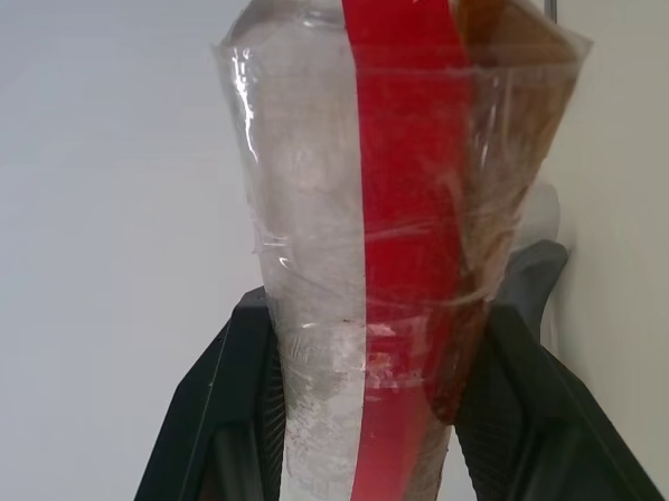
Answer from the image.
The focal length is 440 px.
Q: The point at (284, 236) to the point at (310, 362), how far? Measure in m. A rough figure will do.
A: around 0.02 metres
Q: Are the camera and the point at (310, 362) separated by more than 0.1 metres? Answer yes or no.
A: no
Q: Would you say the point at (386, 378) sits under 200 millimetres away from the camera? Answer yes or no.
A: yes
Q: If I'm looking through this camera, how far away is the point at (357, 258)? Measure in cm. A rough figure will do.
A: around 6 centimetres
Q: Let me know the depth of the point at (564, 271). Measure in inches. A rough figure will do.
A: around 18 inches
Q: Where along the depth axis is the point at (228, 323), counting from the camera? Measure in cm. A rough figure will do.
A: around 7 centimetres
